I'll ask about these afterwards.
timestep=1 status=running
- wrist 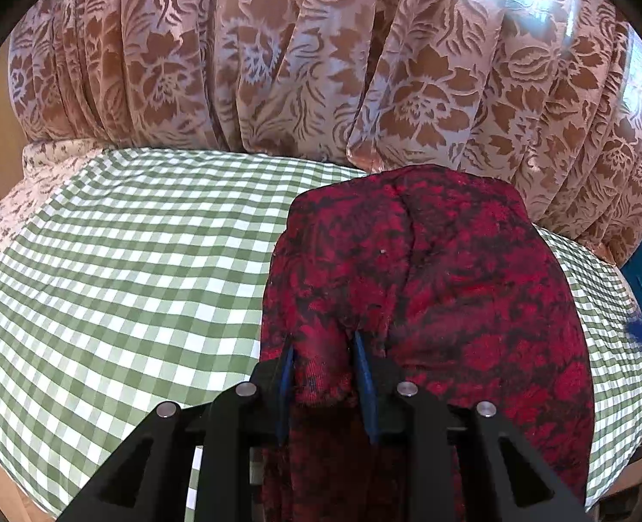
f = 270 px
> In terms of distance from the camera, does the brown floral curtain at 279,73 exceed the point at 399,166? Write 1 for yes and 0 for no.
0
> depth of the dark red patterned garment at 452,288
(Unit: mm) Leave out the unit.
118
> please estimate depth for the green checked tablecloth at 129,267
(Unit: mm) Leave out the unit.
227
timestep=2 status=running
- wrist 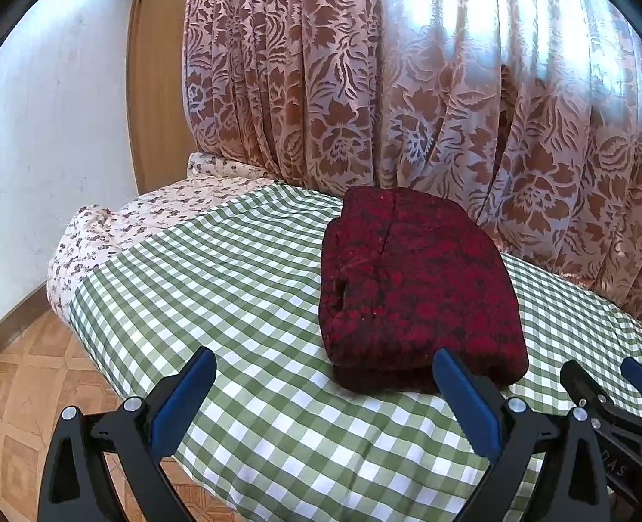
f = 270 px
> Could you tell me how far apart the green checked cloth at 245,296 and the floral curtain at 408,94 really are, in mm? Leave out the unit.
441
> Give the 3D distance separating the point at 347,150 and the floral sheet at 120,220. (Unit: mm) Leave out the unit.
599
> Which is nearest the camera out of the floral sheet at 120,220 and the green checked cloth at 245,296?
green checked cloth
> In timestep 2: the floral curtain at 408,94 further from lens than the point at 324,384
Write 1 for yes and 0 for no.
1
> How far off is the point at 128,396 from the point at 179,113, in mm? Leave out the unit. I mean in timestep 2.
1327
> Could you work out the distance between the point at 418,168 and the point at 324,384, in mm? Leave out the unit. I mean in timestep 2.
449
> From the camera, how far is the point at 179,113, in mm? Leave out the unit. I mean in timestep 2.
1049
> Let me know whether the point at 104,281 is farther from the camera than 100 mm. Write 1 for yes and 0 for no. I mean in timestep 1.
1
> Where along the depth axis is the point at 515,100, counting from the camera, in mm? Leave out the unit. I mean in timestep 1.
302
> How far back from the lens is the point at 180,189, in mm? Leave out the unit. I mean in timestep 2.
704
